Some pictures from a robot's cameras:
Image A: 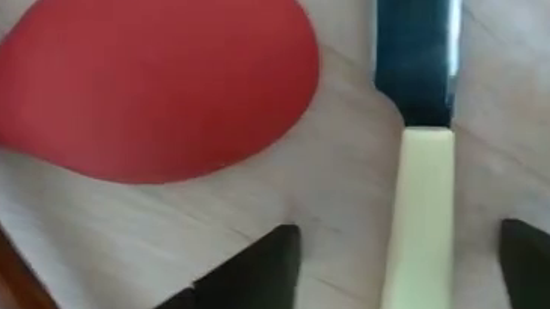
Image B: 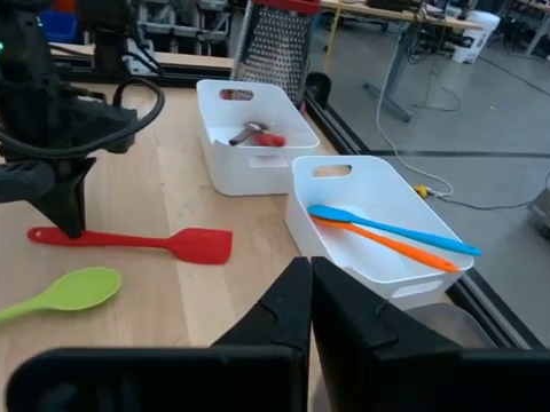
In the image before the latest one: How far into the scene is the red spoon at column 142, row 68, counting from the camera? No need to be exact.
3 in.
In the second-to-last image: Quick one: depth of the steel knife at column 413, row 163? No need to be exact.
3 in.
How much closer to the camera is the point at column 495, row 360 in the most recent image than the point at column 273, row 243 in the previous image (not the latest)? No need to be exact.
2 in.
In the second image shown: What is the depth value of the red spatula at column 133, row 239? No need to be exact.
16 in.
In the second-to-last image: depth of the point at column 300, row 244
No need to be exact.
4 in.
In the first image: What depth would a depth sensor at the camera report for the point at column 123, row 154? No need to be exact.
4 in.
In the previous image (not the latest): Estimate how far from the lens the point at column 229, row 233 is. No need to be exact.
4 in.
